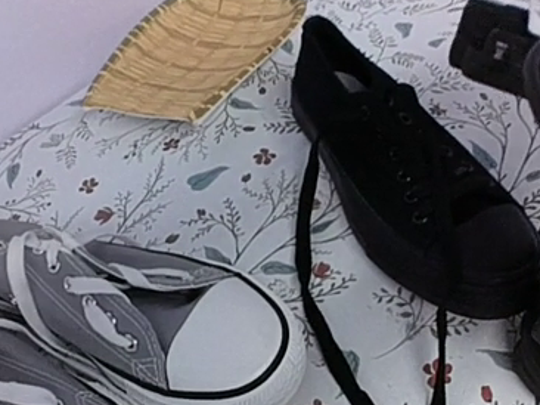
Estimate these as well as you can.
In the camera image, which way should you move to go from the woven straw fan at (210, 36) toward the dark shoe at (399, 169), right or left?
[1] right [2] left
Answer: [1]
Suppose a hand passes sideways just in front of the lens, blocking the woven straw fan at (210, 36) later than the dark shoe at (399, 169). From which side, left or right, did it enter?
[1] right [2] left
Answer: [1]
Suppose the photo is turned upside down. Does the dark shoe at (399, 169) end up nearer the top than the woven straw fan at (210, 36)?
[1] yes [2] no
Answer: [1]
Going from the bottom of the image toward the top, which do you get to later: the woven straw fan at (210, 36) or the dark shoe at (399, 169)?
[1] the dark shoe [2] the woven straw fan
Answer: [2]
